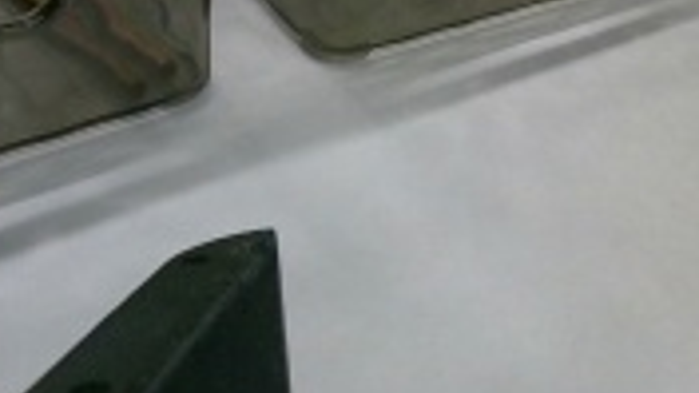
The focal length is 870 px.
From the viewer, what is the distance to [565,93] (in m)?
0.237

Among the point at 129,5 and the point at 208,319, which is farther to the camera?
the point at 129,5

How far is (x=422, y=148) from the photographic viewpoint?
21.4cm

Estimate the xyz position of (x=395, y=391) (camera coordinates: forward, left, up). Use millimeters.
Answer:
(164, -9, -37)

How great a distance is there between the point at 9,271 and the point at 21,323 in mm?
13

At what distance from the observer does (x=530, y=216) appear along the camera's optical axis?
200 mm

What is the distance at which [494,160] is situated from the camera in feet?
0.700

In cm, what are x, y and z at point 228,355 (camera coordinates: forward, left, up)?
(8.5, 1.1, -1.5)

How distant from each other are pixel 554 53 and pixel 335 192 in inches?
3.56

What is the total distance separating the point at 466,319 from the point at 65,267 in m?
0.078

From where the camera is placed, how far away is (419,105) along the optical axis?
22.5 cm

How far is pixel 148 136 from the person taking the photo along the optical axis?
20.6 centimetres

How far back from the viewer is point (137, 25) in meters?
0.192

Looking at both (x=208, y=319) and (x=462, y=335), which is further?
(x=462, y=335)

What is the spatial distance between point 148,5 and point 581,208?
10.6cm

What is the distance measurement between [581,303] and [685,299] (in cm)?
2.6

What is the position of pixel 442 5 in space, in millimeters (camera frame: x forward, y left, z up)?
(237, -26, 52)

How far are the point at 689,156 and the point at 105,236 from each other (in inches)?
5.75

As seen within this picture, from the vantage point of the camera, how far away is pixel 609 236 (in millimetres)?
199

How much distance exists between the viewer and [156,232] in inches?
7.33
